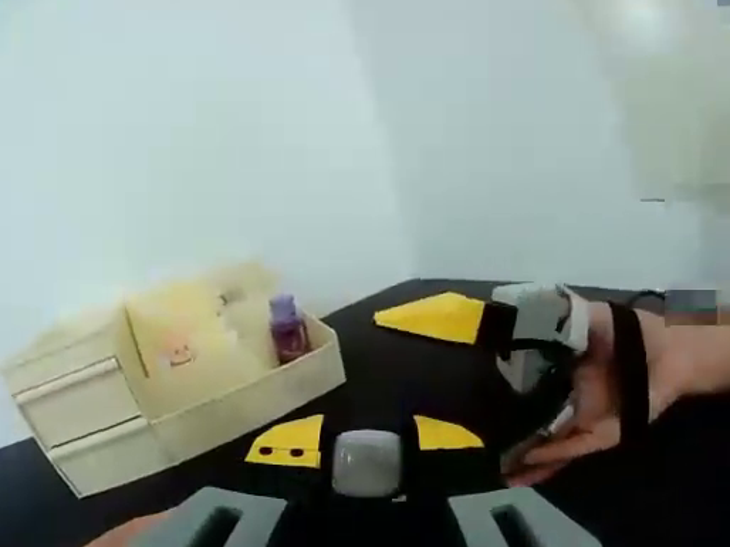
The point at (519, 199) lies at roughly 492mm from the camera.
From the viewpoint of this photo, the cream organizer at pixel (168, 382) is 260mm away.
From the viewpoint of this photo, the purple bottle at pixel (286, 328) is 309mm away.
